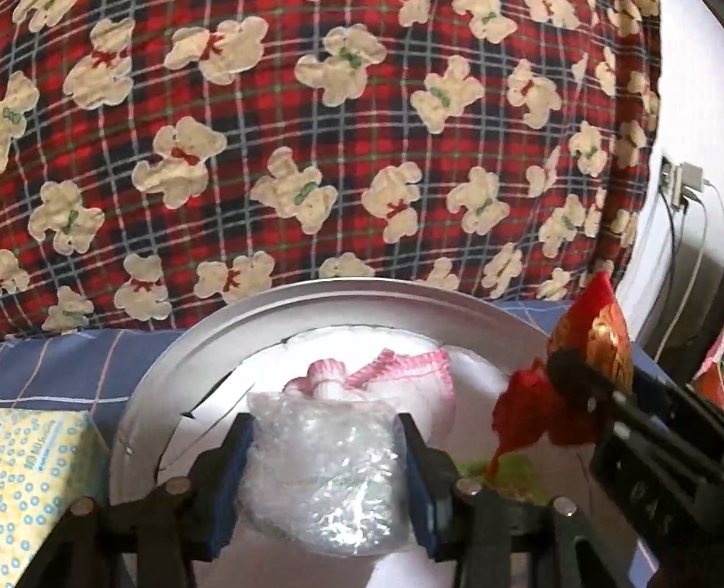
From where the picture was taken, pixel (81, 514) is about 47 millimetres away.
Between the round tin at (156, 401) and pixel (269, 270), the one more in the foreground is the round tin at (156, 401).
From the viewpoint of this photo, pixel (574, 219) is 381 millimetres away.
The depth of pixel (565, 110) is 290 millimetres.
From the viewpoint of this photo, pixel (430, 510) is 68 millimetres away.
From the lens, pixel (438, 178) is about 307 millimetres away.
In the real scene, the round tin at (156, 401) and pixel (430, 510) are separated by 140 millimetres, point to point.
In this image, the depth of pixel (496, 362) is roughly 258 millimetres.
